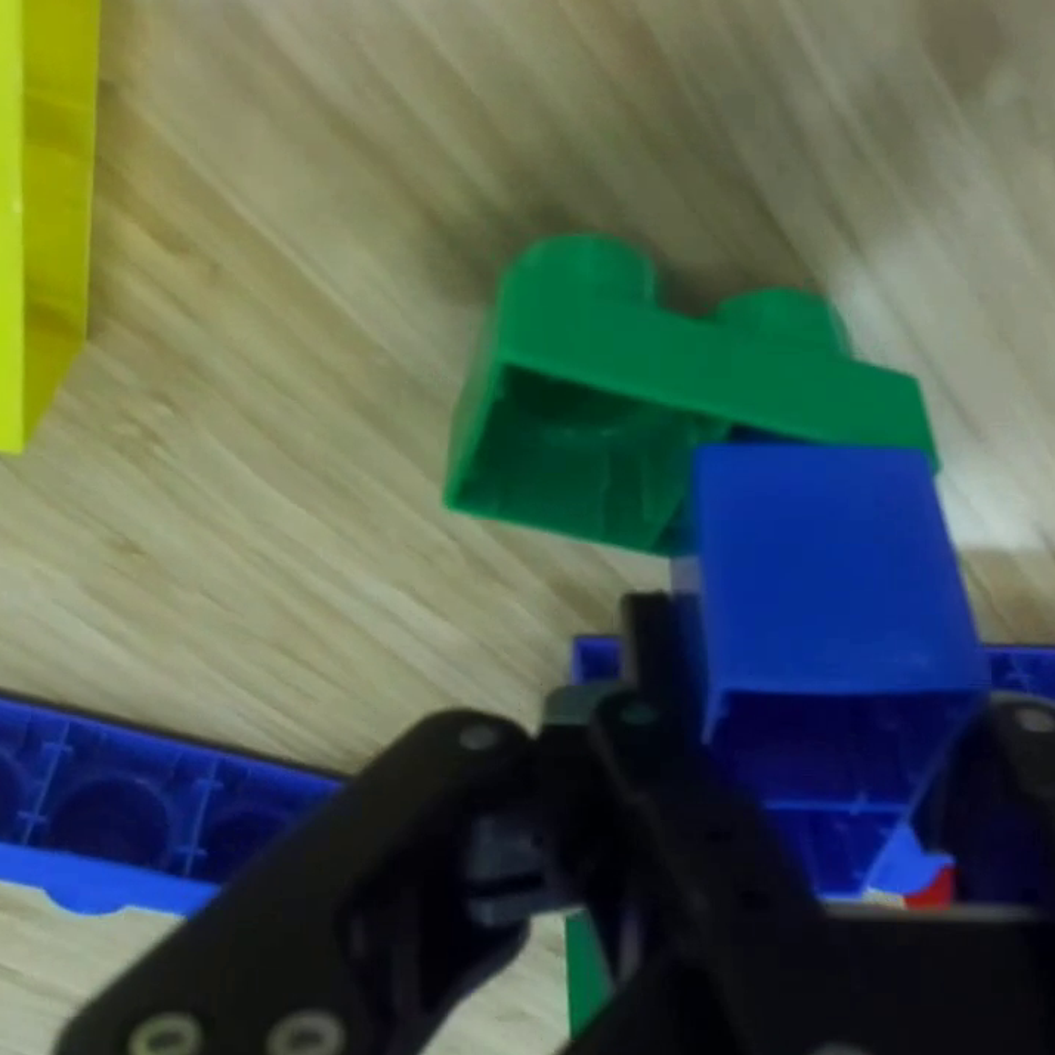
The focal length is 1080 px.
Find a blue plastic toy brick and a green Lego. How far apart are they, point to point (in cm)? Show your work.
Blue plastic toy brick: at (15, 792), depth ≈ 22.8 cm
Green Lego: at (612, 381), depth ≈ 14.5 cm
Difference in the image plane ≈ 14.4 cm
Depth difference = 22.8 - 14.5 = 8.3 cm
Straight-line distance = √(difference in the image plane² + depth difference²) = √(14.4² + 8.3²) = 16.6 cm
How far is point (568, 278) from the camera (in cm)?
15.2
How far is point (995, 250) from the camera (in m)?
0.174
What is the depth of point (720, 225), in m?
0.168
